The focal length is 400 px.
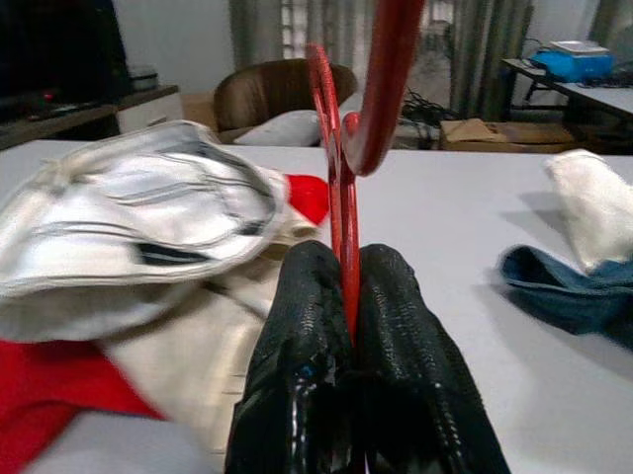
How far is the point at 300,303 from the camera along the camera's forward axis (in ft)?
0.215

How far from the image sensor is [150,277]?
0.653 feet

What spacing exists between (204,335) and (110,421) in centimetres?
6.6

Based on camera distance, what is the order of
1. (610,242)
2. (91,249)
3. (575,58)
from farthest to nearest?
(575,58)
(610,242)
(91,249)

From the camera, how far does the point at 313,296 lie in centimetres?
6.7

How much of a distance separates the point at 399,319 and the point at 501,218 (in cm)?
41.0

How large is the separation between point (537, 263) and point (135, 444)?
286 mm

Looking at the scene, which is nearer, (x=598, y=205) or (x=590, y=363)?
(x=590, y=363)

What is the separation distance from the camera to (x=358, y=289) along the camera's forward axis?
0.246ft

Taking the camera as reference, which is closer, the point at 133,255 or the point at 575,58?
the point at 133,255

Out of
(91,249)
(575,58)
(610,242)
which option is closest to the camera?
(91,249)

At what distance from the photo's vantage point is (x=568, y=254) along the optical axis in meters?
0.357

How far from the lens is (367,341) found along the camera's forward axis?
6.4 cm

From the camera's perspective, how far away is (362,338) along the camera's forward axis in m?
0.066

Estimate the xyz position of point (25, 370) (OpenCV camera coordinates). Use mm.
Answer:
(-178, 83, 241)

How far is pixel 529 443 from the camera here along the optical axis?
203 millimetres

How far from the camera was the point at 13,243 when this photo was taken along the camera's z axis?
209mm

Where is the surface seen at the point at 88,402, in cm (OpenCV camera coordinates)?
(-12.8, 9.4, 22.1)

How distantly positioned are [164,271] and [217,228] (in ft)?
0.237

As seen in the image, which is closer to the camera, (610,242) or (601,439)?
(601,439)

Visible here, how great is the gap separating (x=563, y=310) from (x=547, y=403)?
0.244 ft

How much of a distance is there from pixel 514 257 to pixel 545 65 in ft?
4.363

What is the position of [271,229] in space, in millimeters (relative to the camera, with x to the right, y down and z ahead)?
(-33, -3, 280)
